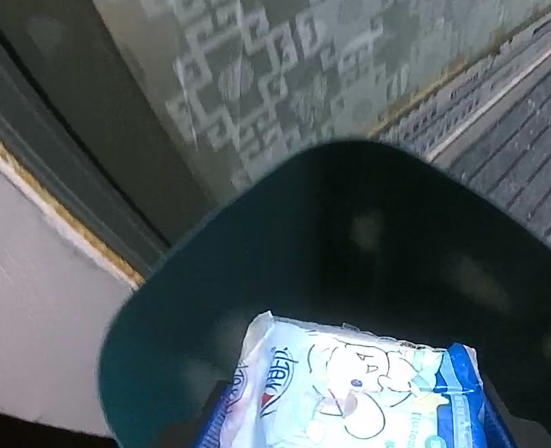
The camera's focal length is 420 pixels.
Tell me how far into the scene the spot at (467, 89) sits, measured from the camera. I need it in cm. 48.8 cm.
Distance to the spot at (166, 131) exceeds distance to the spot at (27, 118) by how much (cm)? 8.8 cm.
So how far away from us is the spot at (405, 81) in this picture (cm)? 41.1 cm.
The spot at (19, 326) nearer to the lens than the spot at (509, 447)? No.
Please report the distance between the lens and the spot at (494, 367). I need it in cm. 27.2 cm.
